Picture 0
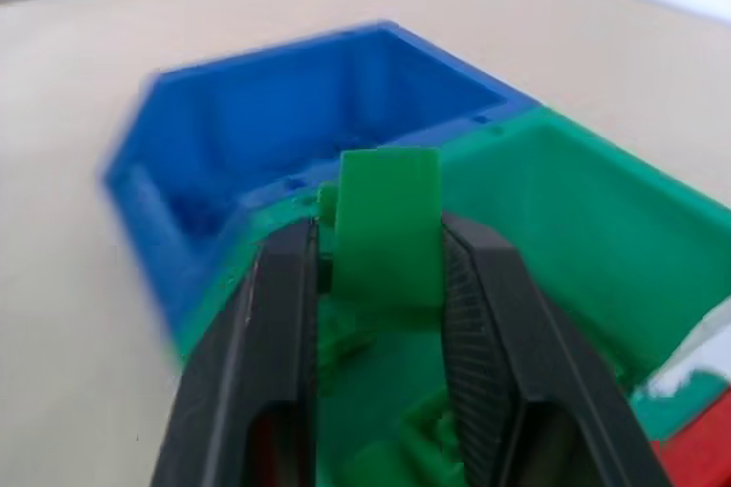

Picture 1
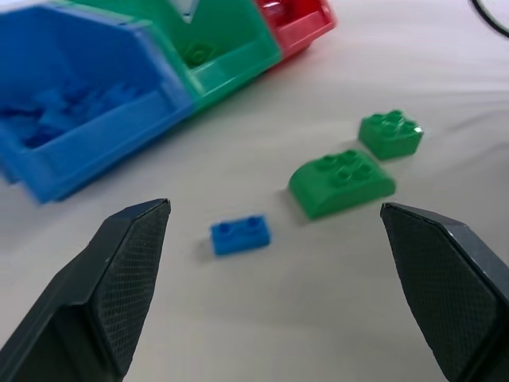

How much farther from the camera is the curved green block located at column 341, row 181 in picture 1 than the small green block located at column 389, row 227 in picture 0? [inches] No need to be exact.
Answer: 4 inches.
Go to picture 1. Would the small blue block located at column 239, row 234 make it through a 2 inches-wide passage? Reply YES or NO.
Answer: YES.
